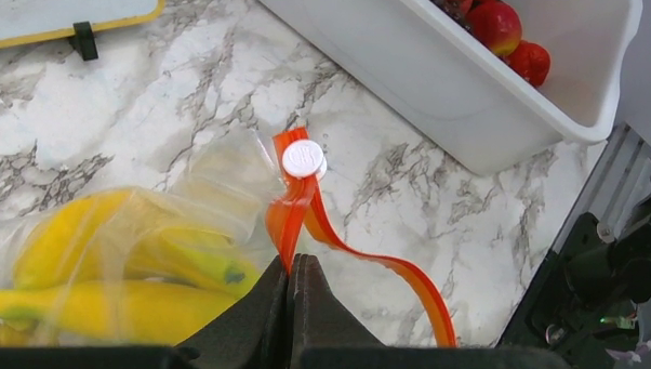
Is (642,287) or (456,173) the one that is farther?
(456,173)

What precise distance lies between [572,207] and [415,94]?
0.28 metres

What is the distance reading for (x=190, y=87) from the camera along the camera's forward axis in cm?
45.1

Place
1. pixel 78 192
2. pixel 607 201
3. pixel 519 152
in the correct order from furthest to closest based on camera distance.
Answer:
pixel 607 201
pixel 519 152
pixel 78 192

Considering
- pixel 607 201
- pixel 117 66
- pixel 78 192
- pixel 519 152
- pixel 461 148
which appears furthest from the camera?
pixel 607 201

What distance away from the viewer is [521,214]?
0.56 meters

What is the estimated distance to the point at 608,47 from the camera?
536mm

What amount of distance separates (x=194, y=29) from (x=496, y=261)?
0.40 m

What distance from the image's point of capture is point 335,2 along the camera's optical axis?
46.4cm

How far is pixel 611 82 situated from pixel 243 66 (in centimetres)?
36.9

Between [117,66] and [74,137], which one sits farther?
[117,66]

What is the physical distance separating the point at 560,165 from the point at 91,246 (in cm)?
57.4

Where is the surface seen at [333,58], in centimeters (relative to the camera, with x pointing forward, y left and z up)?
(53.0, -0.9, 13.9)

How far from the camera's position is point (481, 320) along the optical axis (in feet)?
1.55

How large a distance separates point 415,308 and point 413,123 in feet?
0.68

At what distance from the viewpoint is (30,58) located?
39.8cm

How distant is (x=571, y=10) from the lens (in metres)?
0.62

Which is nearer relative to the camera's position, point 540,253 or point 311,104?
point 311,104

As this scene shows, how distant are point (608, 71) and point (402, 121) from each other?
21.4cm

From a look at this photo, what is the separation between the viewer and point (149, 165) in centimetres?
40.2

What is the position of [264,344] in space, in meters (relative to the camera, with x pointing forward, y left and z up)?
(0.077, 0.010, -0.027)

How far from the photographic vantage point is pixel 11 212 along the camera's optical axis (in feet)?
1.12

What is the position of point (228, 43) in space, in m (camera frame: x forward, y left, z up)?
(0.490, 0.101, 0.145)
